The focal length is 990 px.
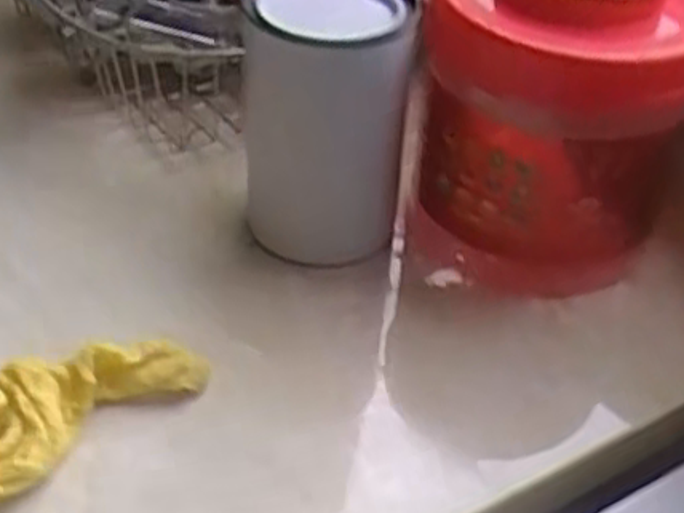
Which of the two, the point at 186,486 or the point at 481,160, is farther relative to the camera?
the point at 481,160

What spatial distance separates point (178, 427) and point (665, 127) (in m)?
0.315

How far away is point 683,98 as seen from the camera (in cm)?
56.1

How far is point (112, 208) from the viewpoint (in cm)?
68.6

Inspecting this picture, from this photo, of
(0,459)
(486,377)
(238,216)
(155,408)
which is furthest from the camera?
(238,216)

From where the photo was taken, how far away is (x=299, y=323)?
598 mm

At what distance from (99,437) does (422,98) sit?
0.273 meters

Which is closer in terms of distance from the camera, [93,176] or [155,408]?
[155,408]

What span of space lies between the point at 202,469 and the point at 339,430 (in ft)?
0.247

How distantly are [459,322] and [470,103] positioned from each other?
0.445 ft

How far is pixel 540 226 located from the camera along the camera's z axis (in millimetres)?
582

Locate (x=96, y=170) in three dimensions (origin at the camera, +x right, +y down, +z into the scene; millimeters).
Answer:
(-170, -60, 684)

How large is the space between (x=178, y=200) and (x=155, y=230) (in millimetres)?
36

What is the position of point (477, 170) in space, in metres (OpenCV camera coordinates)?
(0.078, -0.050, 0.581)

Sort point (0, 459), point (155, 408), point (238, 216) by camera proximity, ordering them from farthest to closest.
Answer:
1. point (238, 216)
2. point (155, 408)
3. point (0, 459)

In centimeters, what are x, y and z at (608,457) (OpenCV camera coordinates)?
(14.2, 10.8, 53.3)

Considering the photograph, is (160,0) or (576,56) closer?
(576,56)

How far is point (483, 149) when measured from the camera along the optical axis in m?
0.576

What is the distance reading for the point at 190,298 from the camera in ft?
2.033

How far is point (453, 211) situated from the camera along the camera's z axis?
0.626m

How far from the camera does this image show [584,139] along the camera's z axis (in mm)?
566

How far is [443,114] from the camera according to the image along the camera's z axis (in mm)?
609

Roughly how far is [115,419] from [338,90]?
0.226 metres
